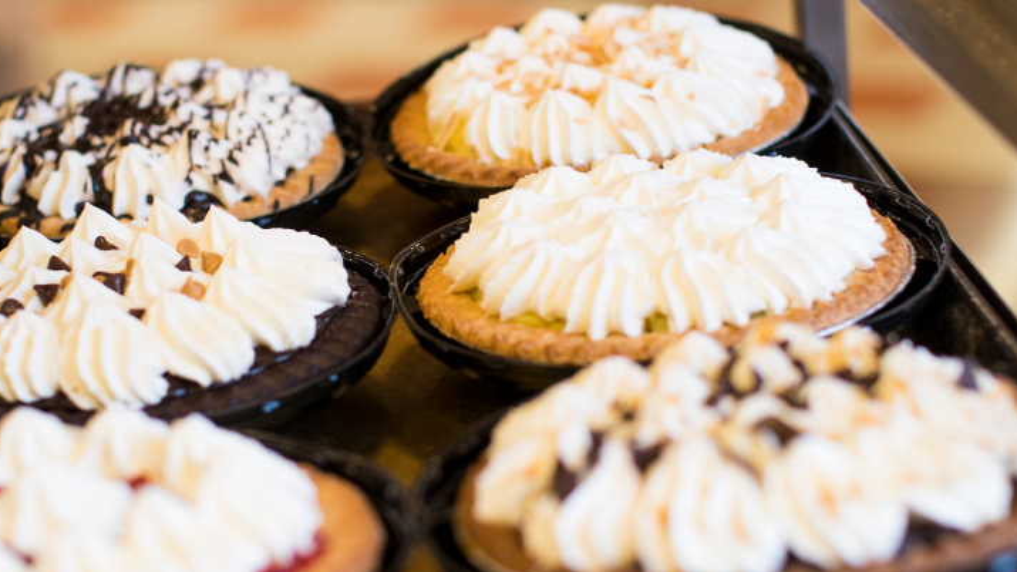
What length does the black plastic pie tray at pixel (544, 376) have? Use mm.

241

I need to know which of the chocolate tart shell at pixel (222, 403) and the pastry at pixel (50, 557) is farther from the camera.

chocolate tart shell

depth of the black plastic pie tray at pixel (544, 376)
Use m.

0.805

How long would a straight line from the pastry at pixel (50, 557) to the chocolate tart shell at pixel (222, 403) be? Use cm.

15.3

